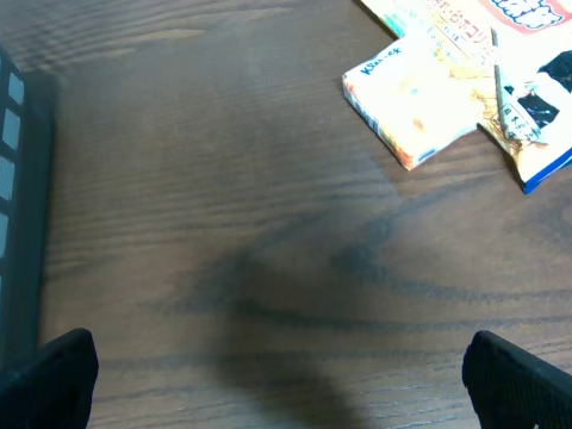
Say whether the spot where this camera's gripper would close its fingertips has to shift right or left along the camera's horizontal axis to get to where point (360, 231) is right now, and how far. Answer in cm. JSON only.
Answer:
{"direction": "right", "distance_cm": 4.9}

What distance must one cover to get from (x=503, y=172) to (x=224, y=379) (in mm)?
207

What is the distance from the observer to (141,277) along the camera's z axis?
248 mm

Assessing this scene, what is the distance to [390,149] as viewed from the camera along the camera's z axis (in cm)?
25.3

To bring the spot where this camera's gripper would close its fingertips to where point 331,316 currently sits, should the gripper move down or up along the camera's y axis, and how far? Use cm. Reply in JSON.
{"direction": "down", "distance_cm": 2.4}

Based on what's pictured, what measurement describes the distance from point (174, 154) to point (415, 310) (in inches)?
7.49

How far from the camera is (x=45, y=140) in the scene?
285 mm

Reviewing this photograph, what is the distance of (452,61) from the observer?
24.0 centimetres

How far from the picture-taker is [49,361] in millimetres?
78

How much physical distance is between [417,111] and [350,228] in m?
0.080

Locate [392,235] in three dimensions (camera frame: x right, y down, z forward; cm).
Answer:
(6.4, 1.3, 23.4)

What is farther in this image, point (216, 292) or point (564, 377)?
point (216, 292)

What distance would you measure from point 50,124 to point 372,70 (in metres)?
0.244

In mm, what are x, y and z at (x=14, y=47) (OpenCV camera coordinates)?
(-247, -152, 343)

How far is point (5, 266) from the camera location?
0.217m

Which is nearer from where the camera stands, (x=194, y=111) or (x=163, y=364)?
(x=163, y=364)

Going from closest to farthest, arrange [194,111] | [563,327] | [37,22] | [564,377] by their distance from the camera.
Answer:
[564,377] → [563,327] → [194,111] → [37,22]

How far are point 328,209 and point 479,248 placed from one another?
0.297 feet

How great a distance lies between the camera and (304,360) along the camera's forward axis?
0.709 ft

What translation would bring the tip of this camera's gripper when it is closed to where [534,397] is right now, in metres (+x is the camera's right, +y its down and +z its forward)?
(0.047, -0.001, -0.026)

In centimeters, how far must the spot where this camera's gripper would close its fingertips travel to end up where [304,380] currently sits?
13.1

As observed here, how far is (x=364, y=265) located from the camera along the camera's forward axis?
0.756 feet

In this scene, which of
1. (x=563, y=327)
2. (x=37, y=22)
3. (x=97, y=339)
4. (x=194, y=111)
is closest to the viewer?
(x=563, y=327)

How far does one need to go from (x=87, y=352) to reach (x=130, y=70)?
0.278 metres

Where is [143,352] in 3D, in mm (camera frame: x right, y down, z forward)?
(-86, 83, 230)

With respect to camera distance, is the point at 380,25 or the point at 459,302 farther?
the point at 380,25

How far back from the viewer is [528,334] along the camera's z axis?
20.6 centimetres
